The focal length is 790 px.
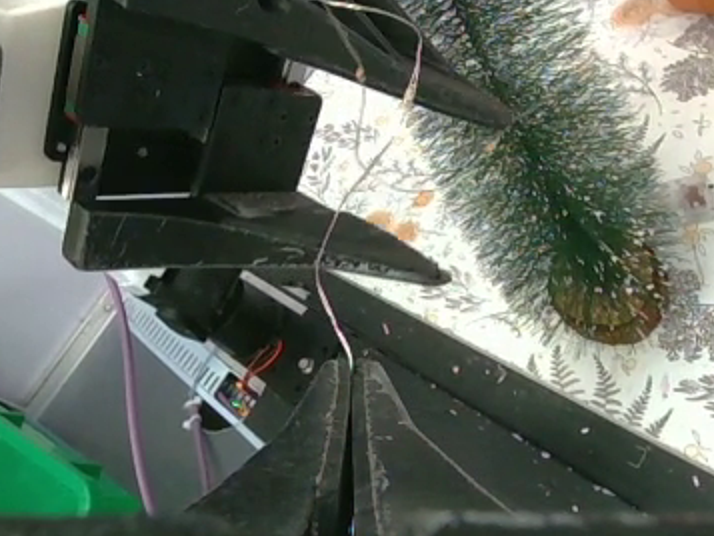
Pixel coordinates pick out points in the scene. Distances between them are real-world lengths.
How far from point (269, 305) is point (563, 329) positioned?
287 millimetres

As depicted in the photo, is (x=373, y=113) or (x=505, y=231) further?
(x=373, y=113)

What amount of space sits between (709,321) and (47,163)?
43.0 cm

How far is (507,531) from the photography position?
0.033 meters

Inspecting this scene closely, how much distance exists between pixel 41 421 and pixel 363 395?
88.5 centimetres

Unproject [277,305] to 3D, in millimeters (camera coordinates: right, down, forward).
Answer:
(-76, 35, 746)

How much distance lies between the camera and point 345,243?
0.266 meters

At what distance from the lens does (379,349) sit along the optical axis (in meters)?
0.673

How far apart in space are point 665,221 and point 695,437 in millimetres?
166

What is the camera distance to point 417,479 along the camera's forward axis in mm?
88

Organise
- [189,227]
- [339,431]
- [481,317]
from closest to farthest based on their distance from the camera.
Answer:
[339,431]
[189,227]
[481,317]

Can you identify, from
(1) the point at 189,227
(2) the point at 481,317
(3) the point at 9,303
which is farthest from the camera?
(3) the point at 9,303

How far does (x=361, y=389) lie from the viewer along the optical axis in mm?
125

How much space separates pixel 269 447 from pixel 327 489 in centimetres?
1.7

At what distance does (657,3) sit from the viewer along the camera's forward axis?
27.14 inches

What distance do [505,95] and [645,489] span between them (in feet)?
0.844

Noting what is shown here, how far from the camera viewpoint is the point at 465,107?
9.53 inches

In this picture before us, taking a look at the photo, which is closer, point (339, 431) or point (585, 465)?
point (339, 431)

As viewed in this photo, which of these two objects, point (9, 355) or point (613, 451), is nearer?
point (613, 451)

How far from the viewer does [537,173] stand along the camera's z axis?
0.453 meters

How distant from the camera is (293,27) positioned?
228 mm

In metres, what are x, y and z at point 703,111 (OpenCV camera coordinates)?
(0.266, -0.121, 0.601)

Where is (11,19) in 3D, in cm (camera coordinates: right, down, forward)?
(-9.4, -6.8, 21.3)
